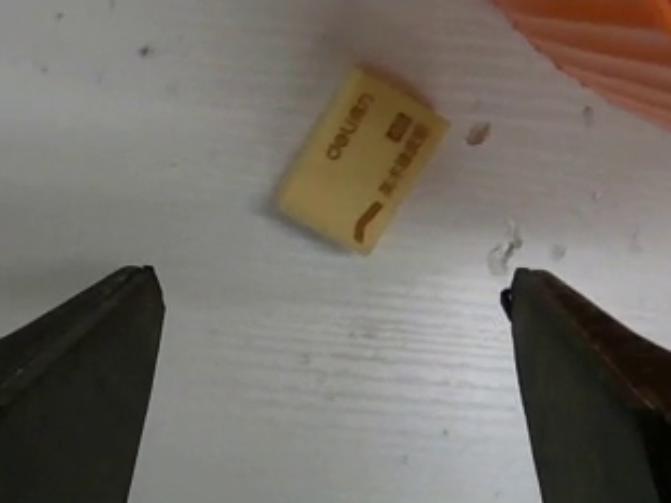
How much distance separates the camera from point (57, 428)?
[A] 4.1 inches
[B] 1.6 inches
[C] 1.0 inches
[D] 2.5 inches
[A]
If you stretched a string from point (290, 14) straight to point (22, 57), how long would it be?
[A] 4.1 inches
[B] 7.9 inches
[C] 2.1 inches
[C]
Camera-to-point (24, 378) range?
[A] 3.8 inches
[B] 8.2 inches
[A]
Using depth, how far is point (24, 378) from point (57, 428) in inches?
0.4 inches
